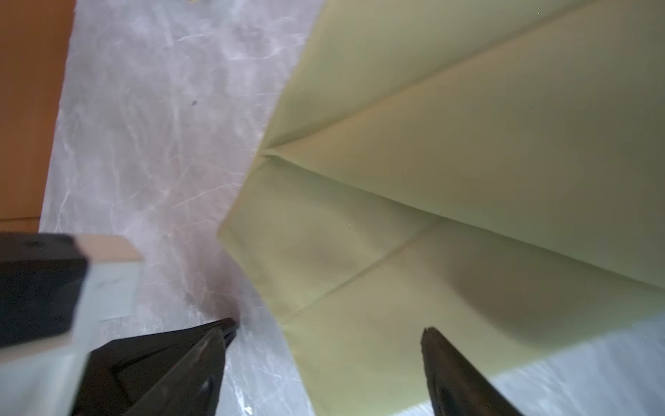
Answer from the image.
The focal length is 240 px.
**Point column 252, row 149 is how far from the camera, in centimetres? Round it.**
~18 cm.

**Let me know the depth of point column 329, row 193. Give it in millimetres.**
~158 mm.

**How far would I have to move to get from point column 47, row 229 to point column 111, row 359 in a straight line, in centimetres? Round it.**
~34 cm.

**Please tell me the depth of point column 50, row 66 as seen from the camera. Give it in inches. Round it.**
~11 in.

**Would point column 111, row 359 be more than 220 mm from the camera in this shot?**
No.

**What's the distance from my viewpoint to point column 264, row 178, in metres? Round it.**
~0.18 m.

